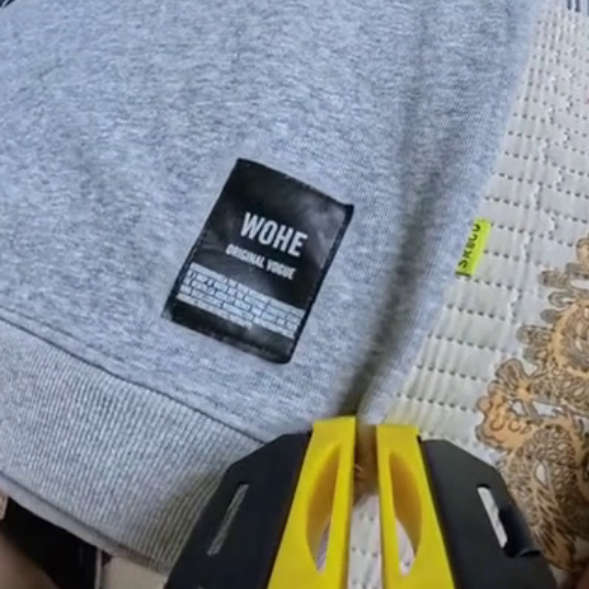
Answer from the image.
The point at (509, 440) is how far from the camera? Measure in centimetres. 24.2 cm
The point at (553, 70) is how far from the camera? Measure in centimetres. 34.1 cm
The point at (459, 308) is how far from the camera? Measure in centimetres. 27.8 cm
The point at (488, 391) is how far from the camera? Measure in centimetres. 25.6 cm
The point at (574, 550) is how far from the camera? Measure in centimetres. 20.6 cm
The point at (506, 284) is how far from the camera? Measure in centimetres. 27.8 cm
